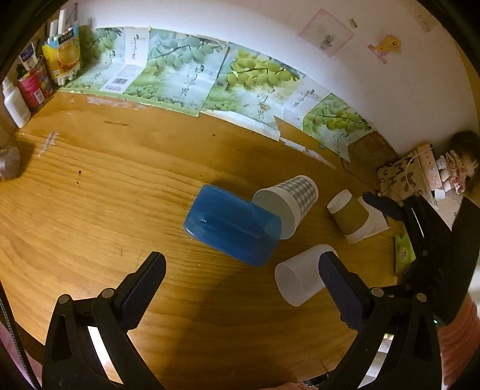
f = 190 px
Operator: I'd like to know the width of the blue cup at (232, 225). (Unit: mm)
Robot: ~62 mm.
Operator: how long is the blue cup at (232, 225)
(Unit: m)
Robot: ~0.101 m.
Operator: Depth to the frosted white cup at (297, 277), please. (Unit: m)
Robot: ~0.200 m.
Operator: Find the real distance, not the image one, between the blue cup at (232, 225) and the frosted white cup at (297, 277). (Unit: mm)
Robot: ~101 mm.
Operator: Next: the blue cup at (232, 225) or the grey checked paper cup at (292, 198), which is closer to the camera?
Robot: The blue cup.
